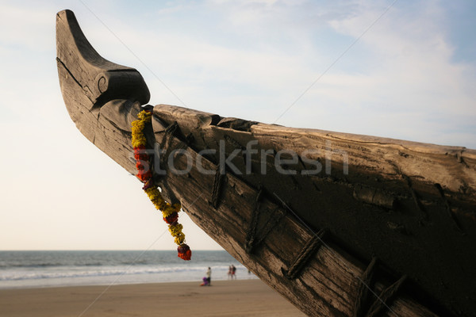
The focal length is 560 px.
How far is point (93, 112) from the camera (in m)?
1.894
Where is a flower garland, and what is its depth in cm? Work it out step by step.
Position in the image: (151, 188)
Edge pixels: (132, 123), (185, 259)
Apparent size = sqrt((185 - 132)**2 + (259 - 123)**2) = 146 px
Real size ~ 48.0 cm
Distance = focal length * real size / apparent size = 560 * 48.0 / 146 = 184.1 cm
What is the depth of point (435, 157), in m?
1.215
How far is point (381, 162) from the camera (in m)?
1.284
